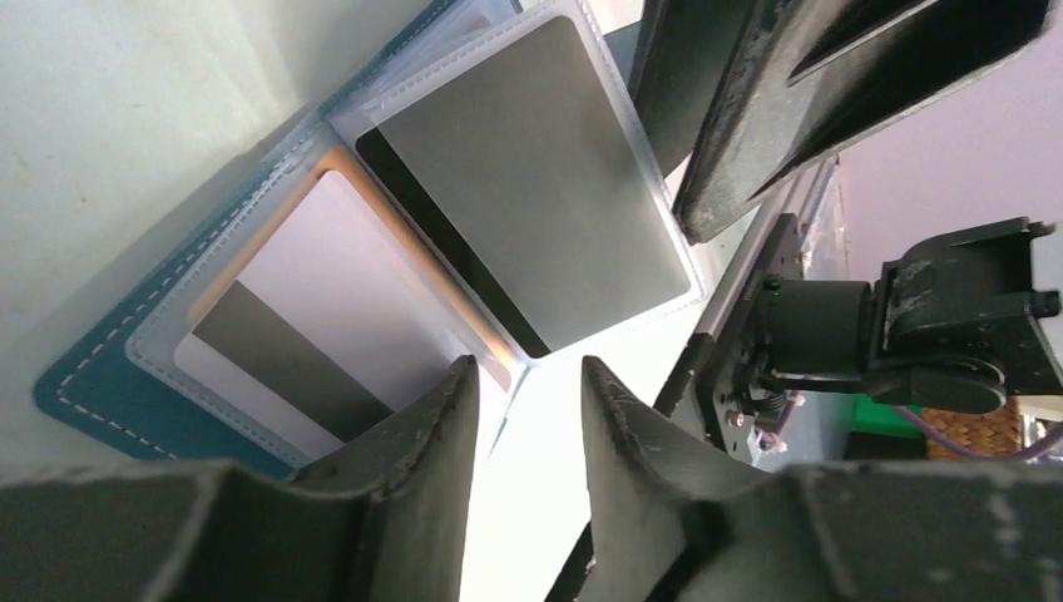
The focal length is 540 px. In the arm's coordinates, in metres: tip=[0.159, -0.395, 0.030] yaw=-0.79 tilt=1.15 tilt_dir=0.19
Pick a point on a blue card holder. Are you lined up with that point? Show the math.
Blue card holder: at (98, 394)
Where the gripper would land if lowered vertically: (491, 363)
Offset right in the picture ≈ -0.092 m
Offset up in the picture ≈ 0.004 m
Picture right, in the arm's axes = (cos(yaw), sin(yaw)) = (cos(-0.79), sin(-0.79)) = (0.704, -0.710)
Picture up, in the arm's axes = (-sin(yaw), cos(yaw)) = (0.710, 0.704)
Move = offset right × picture right + offset up × picture up = -0.092 × (0.704, -0.710) + 0.004 × (0.710, 0.704) = (-0.062, 0.068) m
New position = tip + move = (0.159, -0.395) + (-0.062, 0.068) = (0.097, -0.327) m
Length of the move = √((-0.062)² + 0.068²) = 0.092 m
Lined up (within 0.02 m)? 0.092 ≥ 0.02, so no
